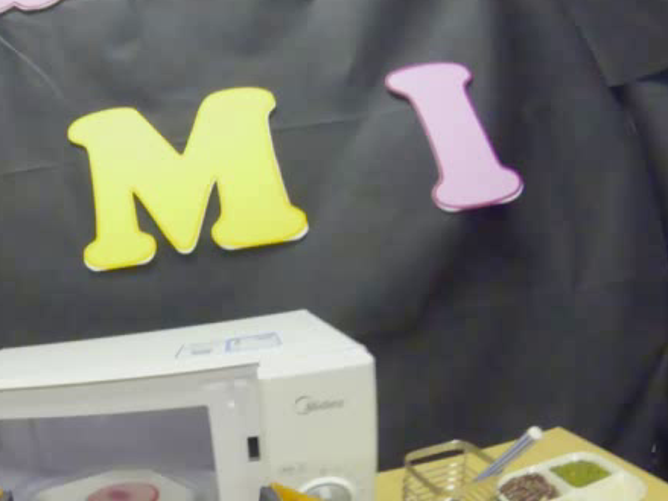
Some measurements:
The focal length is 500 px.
<question>Depth reading at the surface at x=306, y=31 in centimetres?</question>
<answer>78.9cm</answer>
<question>Is the surface at x=327, y=456 less than 23cm out from the lens?</question>
<answer>No</answer>
<question>Work out how far the surface at x=327, y=456 is from the surface at x=416, y=233. Measure in centimetres.</question>
<answer>49.8cm</answer>
<question>Range to the surface at x=52, y=175 in centimetres?</question>
<answer>67.2cm</answer>
<question>Depth of the surface at x=286, y=210 from the viewer in centimetres?</question>
<answer>73.6cm</answer>
<question>What's the depth of the surface at x=149, y=159 in this frame in centimetres?</question>
<answer>70.7cm</answer>
<question>The surface at x=12, y=139 is how far from the camera in centimetres?</question>
<answer>66.2cm</answer>
